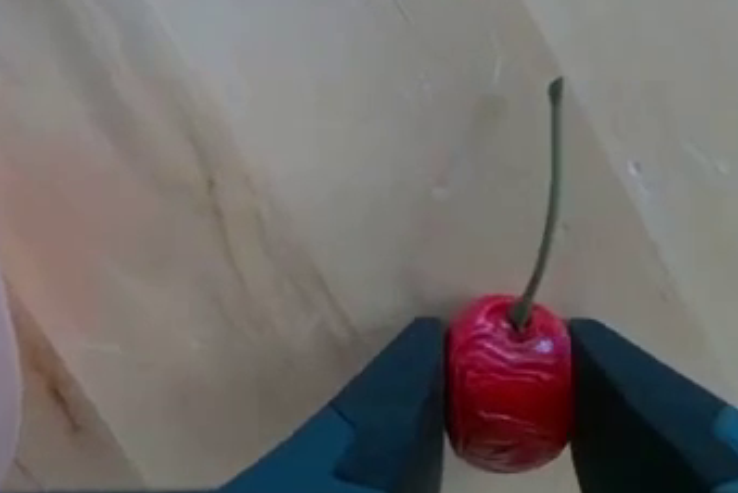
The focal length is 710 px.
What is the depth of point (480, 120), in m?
0.10
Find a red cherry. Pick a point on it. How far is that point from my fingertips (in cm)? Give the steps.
Where the fingertips would meet: pixel (508, 349), depth ≈ 10.9 cm
Red cherry: pixel (506, 363), depth ≈ 9.4 cm
Forward = object depth - fingertip depth = 9.4 - 10.9 = -1.5 cm
Right of the fingertips ≈ -0.2 cm
Down from the fingertips ≈ -0.1 cm
Total distance = √(forward² + right² + down²) = √((-1.5)² + (-0.2)² + (-0.1)²) = 1.5 cm
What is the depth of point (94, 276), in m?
0.11
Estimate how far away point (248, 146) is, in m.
0.11
